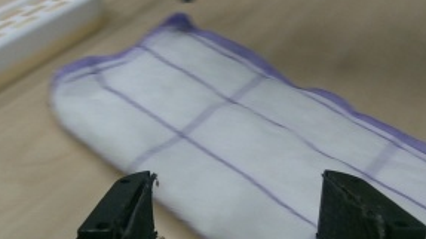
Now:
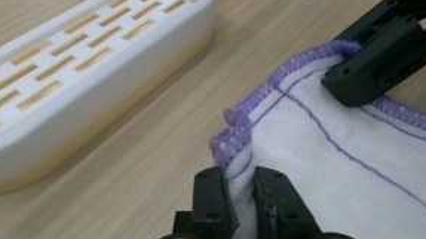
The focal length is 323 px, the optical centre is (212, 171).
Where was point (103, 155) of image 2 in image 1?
[18, 88]
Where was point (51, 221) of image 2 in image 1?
out of view
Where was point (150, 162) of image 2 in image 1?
[48, 91]
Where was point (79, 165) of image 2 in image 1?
[2, 94]
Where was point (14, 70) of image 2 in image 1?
out of view
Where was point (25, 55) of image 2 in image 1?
out of view
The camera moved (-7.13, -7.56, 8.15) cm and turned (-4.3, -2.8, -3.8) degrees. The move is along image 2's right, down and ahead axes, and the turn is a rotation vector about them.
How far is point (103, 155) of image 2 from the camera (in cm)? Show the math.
In image 1: (18, 88)
Lens distortion: small
Without the rotation = (18, 88) rotated by (4.3, 2.8, 3.8) degrees = (41, 52)
Parallax in y = 52 - 155 = -103 px
Pixels from centre = 52 - 171 = -119 px
Depth = (focal length × move down - pixels from centre × move ahead) / parallax = (323 × (-7.56) - (-119) × 8.15) / (-103) = (-2441.88 - (-969.85)) / (-103) = -1472.03 / (-103) = 14.3 cm
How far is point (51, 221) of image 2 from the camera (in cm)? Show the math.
In image 1: out of view, so can't triangulate
Estimated depth ≈ 12.4 cm
